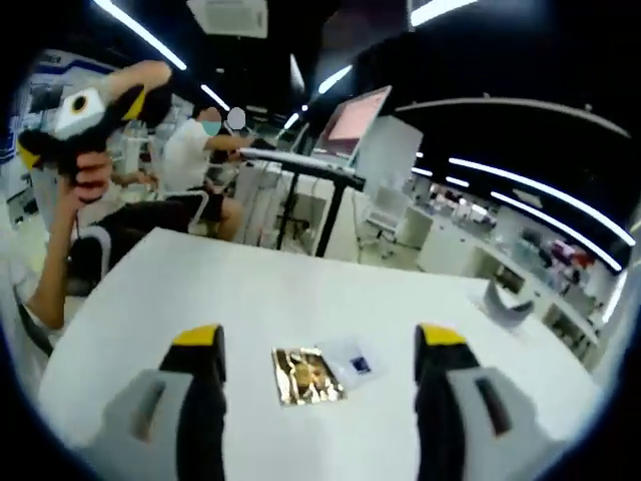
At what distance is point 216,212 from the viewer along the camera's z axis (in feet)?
4.252

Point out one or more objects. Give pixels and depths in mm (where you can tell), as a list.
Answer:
- small clear packet (353, 361)
- seated person (184, 160): 1053 mm
- table (249, 301): 239 mm
- gold foil sachet (305, 373): 167 mm
- monitor (356, 115): 501 mm

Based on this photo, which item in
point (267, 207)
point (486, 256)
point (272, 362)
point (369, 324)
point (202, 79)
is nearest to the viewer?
point (272, 362)

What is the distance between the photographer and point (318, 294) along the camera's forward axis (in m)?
0.299

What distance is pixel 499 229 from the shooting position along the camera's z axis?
11.185 feet

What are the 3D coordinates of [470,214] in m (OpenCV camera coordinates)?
(3.470, -0.522, 3.898)

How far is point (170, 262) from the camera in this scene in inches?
9.67

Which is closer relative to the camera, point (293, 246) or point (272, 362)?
point (272, 362)

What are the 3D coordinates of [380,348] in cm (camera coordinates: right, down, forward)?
(7.4, 13.3, 22.1)

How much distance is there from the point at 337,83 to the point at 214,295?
4477mm

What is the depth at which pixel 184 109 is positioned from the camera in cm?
404.8

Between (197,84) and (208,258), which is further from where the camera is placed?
(197,84)

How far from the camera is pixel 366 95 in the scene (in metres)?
0.497

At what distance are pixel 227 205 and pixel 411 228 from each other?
2.850m

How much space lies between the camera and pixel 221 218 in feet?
4.427

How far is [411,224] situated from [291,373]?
3.429 m

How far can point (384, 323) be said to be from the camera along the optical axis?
0.270 meters

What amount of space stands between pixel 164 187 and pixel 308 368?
1372 millimetres
